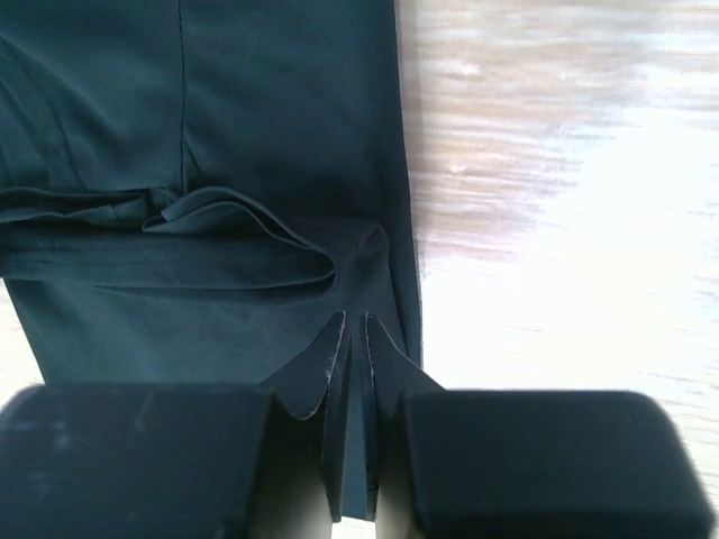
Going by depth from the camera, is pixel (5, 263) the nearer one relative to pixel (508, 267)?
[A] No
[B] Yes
A
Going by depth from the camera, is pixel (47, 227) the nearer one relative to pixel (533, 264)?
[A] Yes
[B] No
B
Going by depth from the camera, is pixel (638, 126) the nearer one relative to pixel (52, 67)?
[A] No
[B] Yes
B
